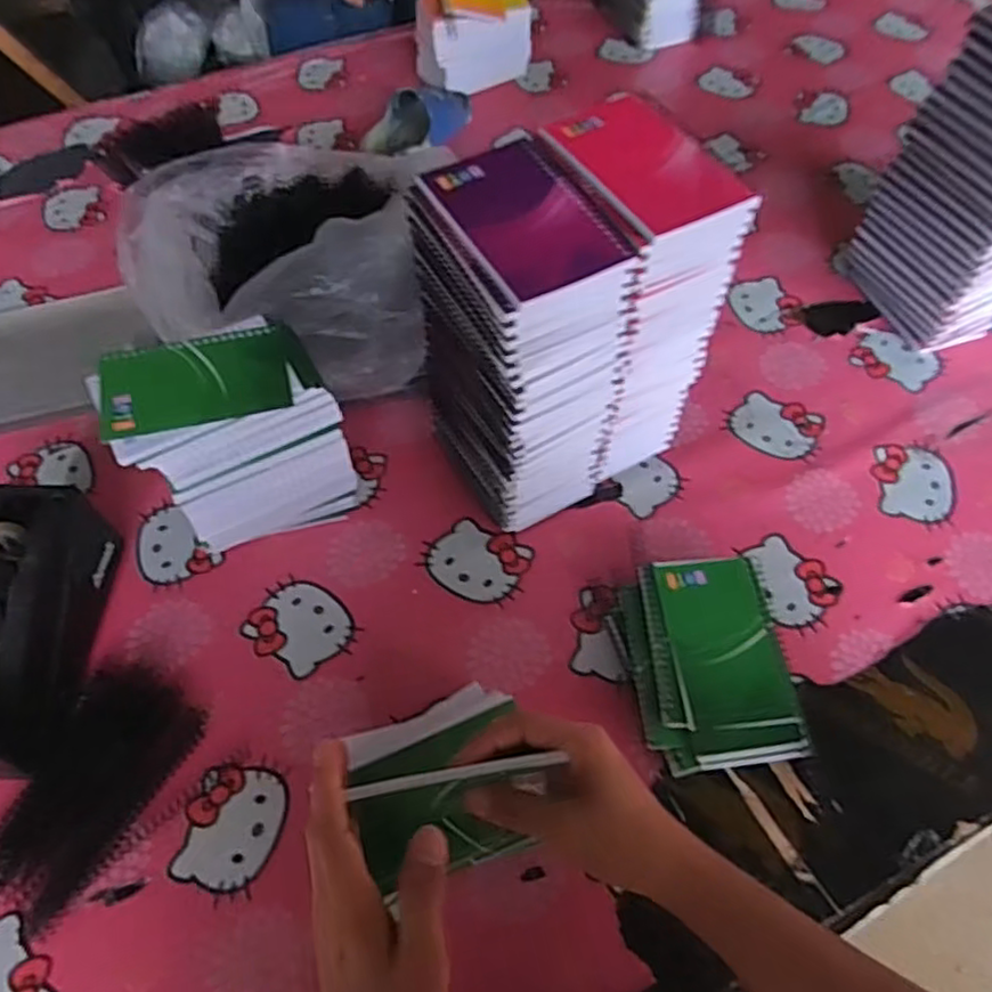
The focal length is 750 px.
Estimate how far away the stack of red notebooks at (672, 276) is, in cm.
60.1
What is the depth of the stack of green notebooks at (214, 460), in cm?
60.7
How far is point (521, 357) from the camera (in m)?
0.531
